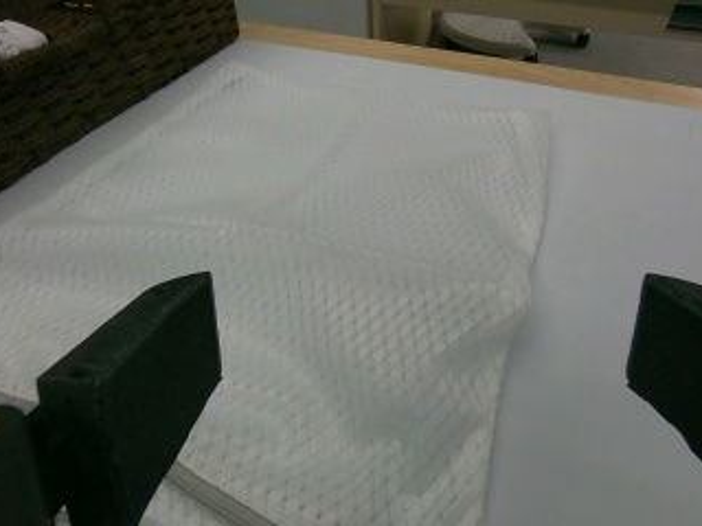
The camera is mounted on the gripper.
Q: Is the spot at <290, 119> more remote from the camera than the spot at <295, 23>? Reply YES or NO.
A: NO
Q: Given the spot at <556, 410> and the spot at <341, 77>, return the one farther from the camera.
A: The spot at <341, 77>
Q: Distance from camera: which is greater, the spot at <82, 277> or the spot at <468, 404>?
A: The spot at <82, 277>
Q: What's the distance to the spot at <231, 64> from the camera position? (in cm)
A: ~41.4 centimetres
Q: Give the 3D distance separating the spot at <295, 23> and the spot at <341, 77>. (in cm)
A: ~129.3 centimetres
